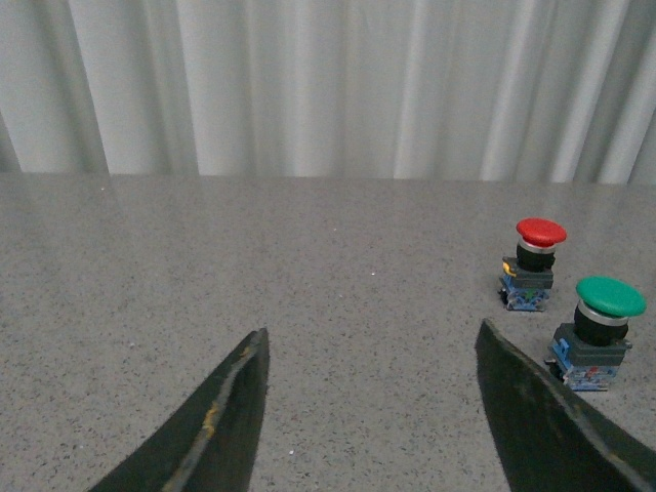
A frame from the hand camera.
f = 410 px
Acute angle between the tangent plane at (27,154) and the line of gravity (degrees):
1°
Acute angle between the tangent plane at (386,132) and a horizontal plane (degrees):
89°
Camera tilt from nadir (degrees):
61°
